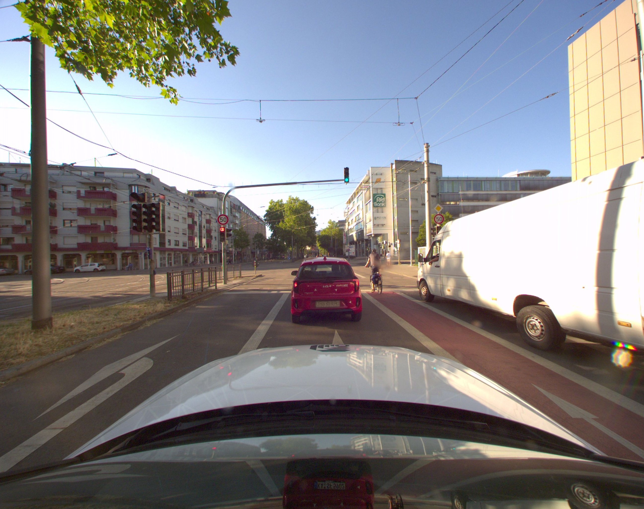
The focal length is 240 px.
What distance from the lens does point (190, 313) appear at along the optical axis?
6.64 m

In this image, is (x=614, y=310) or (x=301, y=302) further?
(x=301, y=302)

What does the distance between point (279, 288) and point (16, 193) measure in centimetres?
5284

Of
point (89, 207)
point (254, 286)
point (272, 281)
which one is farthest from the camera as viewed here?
point (89, 207)

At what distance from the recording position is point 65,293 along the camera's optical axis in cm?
1258

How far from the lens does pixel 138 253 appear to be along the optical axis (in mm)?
41313

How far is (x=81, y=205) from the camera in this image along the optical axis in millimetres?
39826

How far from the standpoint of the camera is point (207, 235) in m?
71.0

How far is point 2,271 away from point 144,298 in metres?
48.8

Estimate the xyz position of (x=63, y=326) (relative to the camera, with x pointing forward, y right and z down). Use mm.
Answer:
(4754, -5188, 1437)

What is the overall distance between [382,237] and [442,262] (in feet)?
203

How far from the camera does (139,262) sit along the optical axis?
136 feet

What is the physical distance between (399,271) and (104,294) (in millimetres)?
18605

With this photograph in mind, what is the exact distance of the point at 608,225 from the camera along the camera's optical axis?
2958mm

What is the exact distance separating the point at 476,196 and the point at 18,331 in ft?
255

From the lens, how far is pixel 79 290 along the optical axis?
44.6 feet

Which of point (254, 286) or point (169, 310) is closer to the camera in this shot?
point (169, 310)

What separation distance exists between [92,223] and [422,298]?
53.5 m

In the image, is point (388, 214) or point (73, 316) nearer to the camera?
point (73, 316)

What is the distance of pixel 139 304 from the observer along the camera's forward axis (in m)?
7.60

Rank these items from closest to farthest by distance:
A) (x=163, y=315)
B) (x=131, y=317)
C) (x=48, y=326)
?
(x=48, y=326) < (x=131, y=317) < (x=163, y=315)

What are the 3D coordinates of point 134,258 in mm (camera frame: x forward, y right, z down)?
(44511, -35458, 932)

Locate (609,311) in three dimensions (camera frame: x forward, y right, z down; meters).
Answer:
(2.89, 3.40, 0.69)
